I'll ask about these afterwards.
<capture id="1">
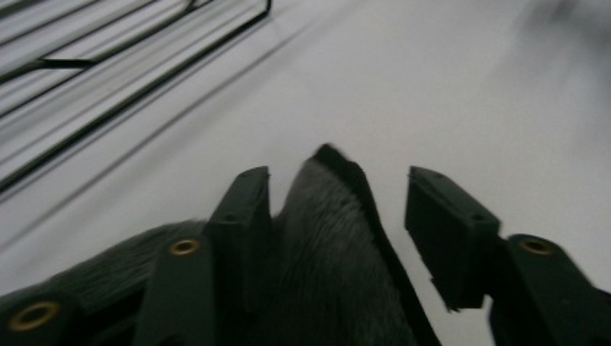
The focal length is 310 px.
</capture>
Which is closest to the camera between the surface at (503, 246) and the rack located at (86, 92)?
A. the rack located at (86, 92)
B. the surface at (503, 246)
B. the surface at (503, 246)
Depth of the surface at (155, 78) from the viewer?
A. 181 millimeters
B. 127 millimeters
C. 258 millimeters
A. 181 millimeters
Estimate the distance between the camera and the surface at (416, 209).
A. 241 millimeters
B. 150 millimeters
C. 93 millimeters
C. 93 millimeters
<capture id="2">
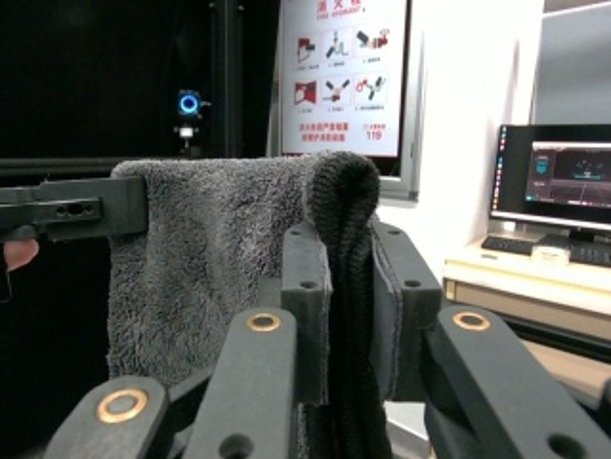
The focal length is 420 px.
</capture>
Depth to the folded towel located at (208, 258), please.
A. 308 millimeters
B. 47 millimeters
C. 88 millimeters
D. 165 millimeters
D. 165 millimeters
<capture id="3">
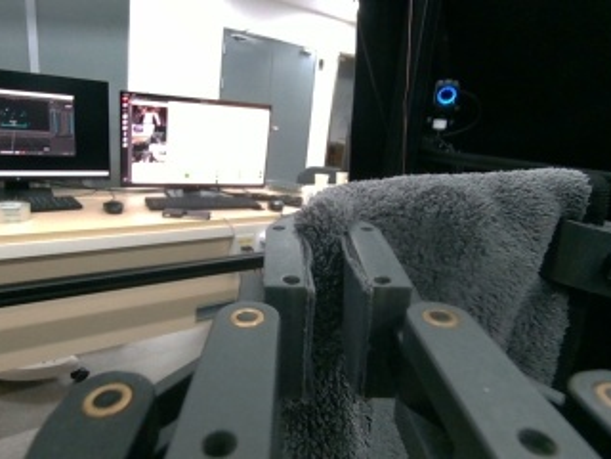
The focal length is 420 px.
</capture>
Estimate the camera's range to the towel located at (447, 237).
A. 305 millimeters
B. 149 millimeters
B. 149 millimeters
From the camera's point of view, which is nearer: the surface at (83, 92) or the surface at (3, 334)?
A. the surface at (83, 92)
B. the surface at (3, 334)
B. the surface at (3, 334)
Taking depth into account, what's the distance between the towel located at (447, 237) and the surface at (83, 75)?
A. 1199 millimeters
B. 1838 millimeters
B. 1838 millimeters
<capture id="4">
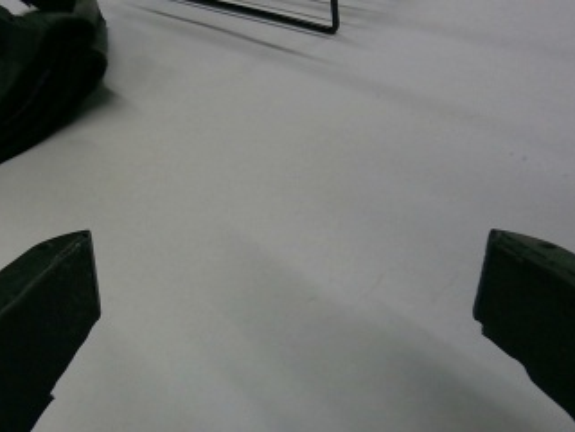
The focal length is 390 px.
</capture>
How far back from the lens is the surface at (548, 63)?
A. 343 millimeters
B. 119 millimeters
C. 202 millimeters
C. 202 millimeters
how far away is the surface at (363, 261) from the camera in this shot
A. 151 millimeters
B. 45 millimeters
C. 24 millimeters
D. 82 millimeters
A. 151 millimeters
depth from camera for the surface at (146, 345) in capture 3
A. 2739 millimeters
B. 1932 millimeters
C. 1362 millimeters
B. 1932 millimeters
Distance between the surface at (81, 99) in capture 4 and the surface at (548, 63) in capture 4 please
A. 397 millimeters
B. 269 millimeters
B. 269 millimeters
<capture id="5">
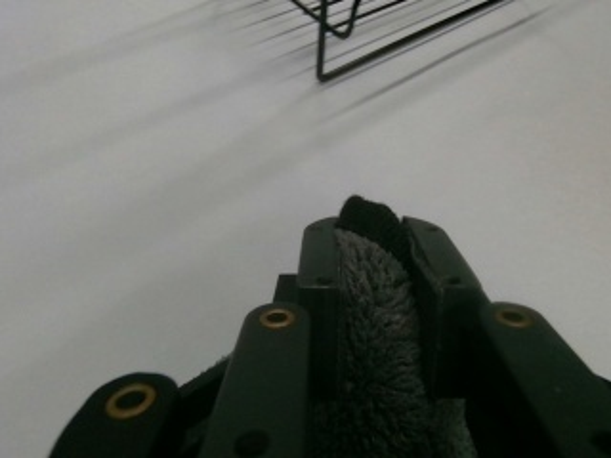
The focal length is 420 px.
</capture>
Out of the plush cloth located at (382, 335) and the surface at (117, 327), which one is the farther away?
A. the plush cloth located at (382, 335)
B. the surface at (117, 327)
B. the surface at (117, 327)
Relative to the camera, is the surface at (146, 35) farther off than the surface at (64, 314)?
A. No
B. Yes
B. Yes
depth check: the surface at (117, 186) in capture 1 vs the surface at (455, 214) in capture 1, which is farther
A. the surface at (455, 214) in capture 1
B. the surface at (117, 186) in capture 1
B. the surface at (117, 186) in capture 1
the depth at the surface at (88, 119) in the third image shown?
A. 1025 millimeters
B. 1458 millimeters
B. 1458 millimeters
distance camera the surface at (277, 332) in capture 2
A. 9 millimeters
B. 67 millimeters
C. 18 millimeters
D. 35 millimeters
B. 67 millimeters
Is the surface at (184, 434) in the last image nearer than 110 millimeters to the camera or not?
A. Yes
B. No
A. Yes
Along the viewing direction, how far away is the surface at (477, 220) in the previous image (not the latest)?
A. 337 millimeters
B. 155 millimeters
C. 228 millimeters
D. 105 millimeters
B. 155 millimeters
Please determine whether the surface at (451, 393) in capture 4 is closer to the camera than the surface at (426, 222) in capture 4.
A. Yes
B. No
A. Yes
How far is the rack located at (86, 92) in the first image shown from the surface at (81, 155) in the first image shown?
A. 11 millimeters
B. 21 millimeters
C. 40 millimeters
C. 40 millimeters
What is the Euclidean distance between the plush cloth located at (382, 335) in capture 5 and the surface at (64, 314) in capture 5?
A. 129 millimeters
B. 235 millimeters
A. 129 millimeters
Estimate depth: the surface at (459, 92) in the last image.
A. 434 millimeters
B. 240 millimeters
B. 240 millimeters
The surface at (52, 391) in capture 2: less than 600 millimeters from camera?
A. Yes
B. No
B. No
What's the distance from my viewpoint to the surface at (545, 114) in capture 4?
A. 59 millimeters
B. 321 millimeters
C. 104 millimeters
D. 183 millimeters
D. 183 millimeters
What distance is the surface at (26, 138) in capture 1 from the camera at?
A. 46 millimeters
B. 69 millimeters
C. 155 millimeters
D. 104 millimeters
C. 155 millimeters
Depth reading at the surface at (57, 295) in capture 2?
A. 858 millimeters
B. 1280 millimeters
B. 1280 millimeters
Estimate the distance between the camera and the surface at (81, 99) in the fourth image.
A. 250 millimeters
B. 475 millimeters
A. 250 millimeters
